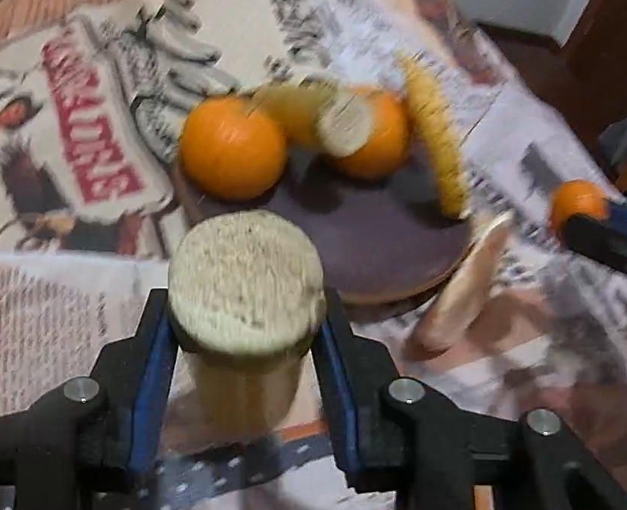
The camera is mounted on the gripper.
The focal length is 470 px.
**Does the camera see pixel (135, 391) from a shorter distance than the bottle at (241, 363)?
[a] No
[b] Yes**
b

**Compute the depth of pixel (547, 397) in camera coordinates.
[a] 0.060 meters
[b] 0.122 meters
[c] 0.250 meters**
c

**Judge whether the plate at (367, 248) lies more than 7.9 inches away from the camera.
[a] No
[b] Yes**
b

